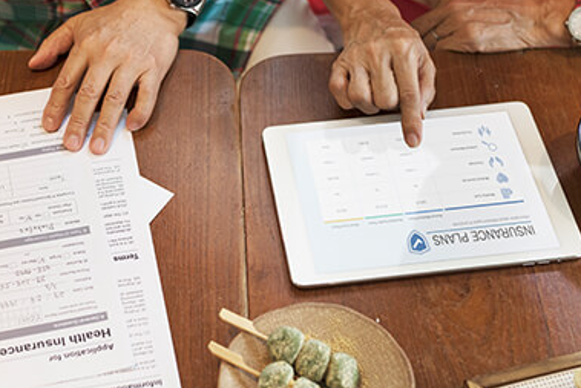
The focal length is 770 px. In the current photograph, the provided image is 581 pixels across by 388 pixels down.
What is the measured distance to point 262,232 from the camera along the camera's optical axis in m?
0.91

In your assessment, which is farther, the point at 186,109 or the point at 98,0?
the point at 98,0

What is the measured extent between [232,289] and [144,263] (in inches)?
4.2

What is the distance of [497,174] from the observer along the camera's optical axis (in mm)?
996

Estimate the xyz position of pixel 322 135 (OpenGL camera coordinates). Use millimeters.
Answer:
(40, 75, -1010)

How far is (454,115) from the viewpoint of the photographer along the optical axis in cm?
104

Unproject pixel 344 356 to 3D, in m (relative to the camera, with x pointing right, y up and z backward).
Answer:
(0.05, -0.16, -0.79)

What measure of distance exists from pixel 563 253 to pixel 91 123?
595 millimetres

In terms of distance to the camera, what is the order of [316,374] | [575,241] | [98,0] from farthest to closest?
[98,0] > [575,241] > [316,374]

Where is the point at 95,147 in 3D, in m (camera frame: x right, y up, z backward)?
(-0.25, 0.06, -0.95)

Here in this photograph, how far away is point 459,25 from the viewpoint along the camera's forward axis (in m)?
1.14

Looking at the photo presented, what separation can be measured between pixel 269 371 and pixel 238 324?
6 cm

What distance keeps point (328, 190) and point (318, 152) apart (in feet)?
0.20

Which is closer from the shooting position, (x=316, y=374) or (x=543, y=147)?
(x=316, y=374)

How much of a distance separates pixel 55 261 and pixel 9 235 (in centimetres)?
7

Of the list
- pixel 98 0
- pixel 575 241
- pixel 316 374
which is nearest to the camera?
pixel 316 374

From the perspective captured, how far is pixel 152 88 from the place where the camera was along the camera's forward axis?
101cm

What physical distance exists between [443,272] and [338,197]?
0.49ft

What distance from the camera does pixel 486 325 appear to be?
87cm

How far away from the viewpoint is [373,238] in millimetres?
918

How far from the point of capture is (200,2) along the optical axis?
116 centimetres

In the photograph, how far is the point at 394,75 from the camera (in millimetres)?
1042

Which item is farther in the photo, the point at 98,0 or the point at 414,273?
the point at 98,0
